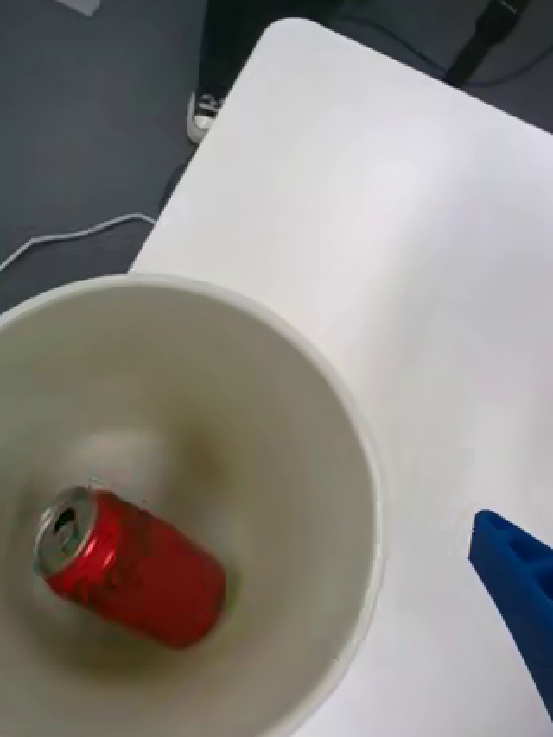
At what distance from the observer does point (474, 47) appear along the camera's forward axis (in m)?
1.08

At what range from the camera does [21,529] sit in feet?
1.33

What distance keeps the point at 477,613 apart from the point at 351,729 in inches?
5.19

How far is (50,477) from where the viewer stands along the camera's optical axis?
0.43 m

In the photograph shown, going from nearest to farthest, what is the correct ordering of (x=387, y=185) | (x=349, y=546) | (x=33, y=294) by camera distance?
(x=349, y=546), (x=387, y=185), (x=33, y=294)

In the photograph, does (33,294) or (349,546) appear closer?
(349,546)

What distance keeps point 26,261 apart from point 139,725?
3.823 feet

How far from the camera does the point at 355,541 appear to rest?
31.8cm

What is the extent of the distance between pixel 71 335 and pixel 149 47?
1380 millimetres

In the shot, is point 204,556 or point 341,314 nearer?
point 204,556

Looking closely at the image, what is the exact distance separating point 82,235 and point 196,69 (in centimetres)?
48.9

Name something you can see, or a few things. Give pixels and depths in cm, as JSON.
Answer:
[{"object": "can", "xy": [132, 589], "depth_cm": 35.3}]

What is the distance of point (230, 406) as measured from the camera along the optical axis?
405 millimetres

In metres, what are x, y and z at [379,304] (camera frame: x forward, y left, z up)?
(0.613, -0.091, 0.058)

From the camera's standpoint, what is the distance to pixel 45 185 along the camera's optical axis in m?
1.37

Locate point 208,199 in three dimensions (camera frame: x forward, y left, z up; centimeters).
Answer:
(60.7, 6.2, 15.4)

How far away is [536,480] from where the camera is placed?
0.59 metres

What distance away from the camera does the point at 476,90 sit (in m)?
1.68
